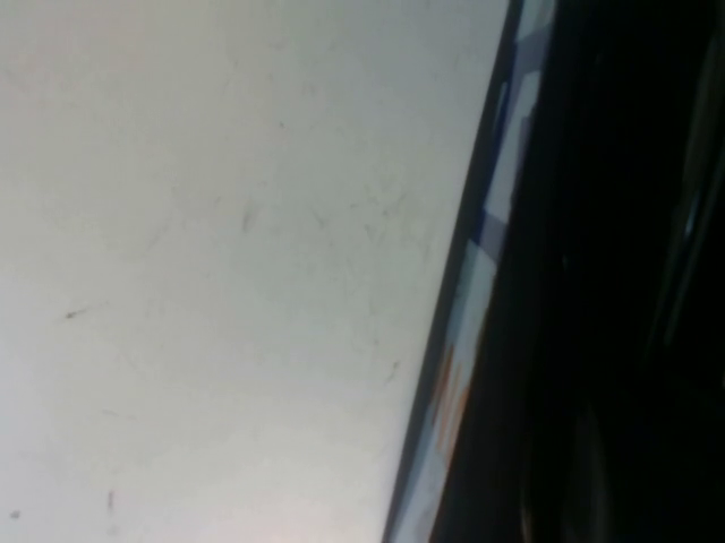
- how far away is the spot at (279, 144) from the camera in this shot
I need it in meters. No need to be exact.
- Approximately 0.15 meters.
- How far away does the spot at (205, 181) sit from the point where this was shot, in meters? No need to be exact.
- Approximately 0.15 meters.
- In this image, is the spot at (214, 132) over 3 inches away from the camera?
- Yes.
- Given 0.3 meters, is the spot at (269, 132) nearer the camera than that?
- Yes.
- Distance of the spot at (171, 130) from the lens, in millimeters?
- Approximately 144 millimeters.
